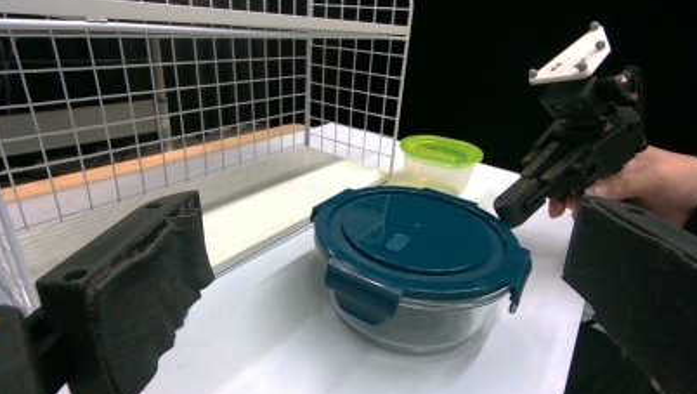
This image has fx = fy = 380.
(1) Where in the image can you see the dark teal lid?
Solution: 413,240
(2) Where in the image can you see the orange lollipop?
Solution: Orange lollipop not found.
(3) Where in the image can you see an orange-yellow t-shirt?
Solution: Not found.
(4) What is the depth value of the point at 30,6? Report lengths in mm. Roughly is fine. Spell it out.
Solution: One hundred sixty-six millimetres.
(5) How far is the point at 338,311 from where the picture was taken? Report lengths in mm. Roughly is fine. Spell it out.
Solution: Two hundred seventy-nine millimetres.
